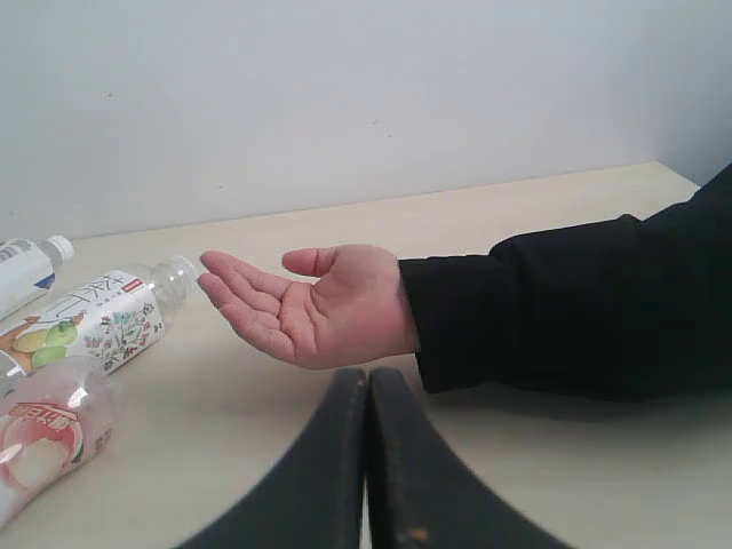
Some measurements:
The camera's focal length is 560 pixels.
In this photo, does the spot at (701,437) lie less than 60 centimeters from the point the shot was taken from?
Yes.
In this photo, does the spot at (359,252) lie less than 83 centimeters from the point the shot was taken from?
Yes.
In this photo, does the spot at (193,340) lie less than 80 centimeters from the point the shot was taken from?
Yes.
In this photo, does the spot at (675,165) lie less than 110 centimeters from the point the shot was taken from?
Yes.
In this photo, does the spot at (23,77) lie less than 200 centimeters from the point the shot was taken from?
Yes.
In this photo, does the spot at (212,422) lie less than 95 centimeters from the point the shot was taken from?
Yes.
